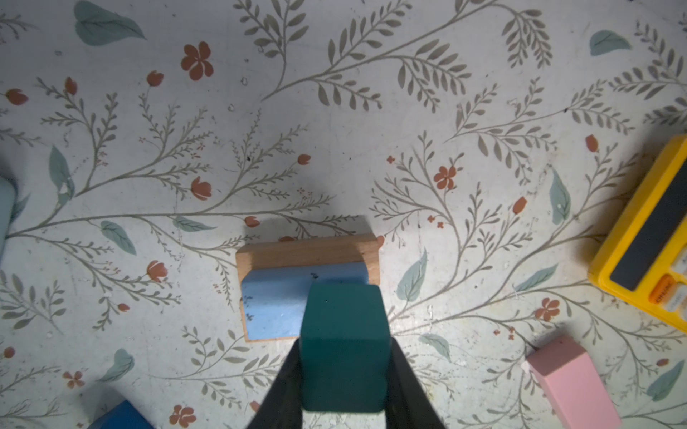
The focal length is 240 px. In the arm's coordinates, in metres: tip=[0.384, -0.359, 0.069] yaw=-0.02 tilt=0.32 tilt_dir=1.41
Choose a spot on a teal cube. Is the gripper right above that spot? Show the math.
Teal cube: at (344, 329)
Where the gripper would land: (341, 354)
Offset right in the image ≈ 0.001 m
Offset up in the image ≈ 0.017 m
Image right, in the arm's axes = (cos(yaw), sin(yaw)) = (cos(-0.02), sin(-0.02)) = (1.000, -0.020)
Image up, in the arm's axes = (-sin(yaw), cos(yaw)) = (0.020, 1.000)
Move = offset right × image right + offset up × image up = 0.001 × (1.000, -0.020) + 0.017 × (0.020, 1.000) = (0.001, 0.017) m
Target = tip + move = (0.384, -0.359) + (0.001, 0.017) = (0.385, -0.342) m
Distance to move = √(0.001² + 0.017²) = 0.017 m
Lined up (within 0.02 m)? 0.017 < 0.02, so yes
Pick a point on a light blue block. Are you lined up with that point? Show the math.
Light blue block: at (275, 289)
Where the gripper would land: (341, 354)
Offset right in the image ≈ -0.030 m
Offset up in the image ≈ 0.015 m
Image right, in the arm's axes = (cos(yaw), sin(yaw)) = (cos(-0.02), sin(-0.02)) = (1.000, -0.020)
Image up, in the arm's axes = (-sin(yaw), cos(yaw)) = (0.020, 1.000)
Move = offset right × image right + offset up × image up = -0.030 × (1.000, -0.020) + 0.015 × (0.020, 1.000) = (-0.030, 0.016) m
Target = tip + move = (0.384, -0.359) + (-0.030, 0.016) = (0.354, -0.343) m
Distance to move = √((-0.030)² + 0.016²) = 0.034 m
Lined up (within 0.02 m)? 0.034 ≥ 0.02, so no
